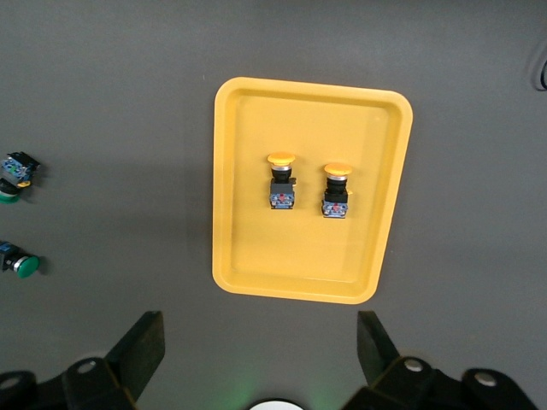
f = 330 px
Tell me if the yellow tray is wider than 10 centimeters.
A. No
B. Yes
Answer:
B. Yes
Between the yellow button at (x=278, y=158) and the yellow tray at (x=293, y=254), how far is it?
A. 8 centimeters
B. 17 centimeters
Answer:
B. 17 centimeters
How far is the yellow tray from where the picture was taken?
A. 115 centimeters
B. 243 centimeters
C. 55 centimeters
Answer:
C. 55 centimeters
